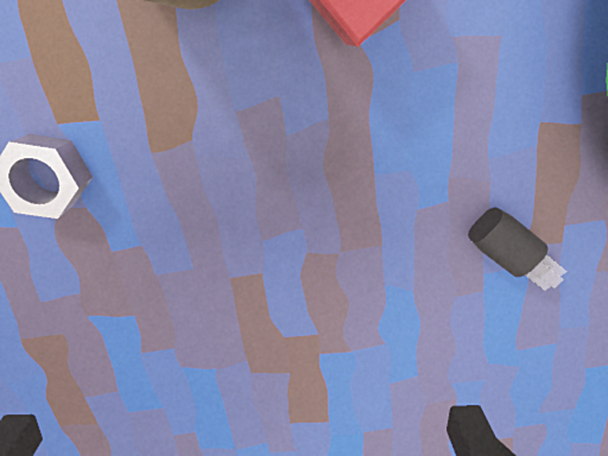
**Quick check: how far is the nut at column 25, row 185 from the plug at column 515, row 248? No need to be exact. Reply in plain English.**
I'd say 19 cm.

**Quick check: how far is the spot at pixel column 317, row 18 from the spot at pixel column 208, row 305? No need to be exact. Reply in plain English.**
I'd say 12 cm.

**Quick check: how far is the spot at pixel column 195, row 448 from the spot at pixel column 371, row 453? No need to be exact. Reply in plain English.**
I'd say 9 cm.

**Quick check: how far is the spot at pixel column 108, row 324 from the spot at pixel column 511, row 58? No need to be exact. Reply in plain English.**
I'd say 19 cm.

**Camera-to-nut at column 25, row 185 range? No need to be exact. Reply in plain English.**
Roughly 17 cm.

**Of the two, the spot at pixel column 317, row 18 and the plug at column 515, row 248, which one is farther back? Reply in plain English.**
the plug at column 515, row 248

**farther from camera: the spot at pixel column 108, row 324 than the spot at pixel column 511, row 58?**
Yep.

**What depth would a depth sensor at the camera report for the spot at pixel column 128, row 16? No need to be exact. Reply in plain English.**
I'd say 15 cm.

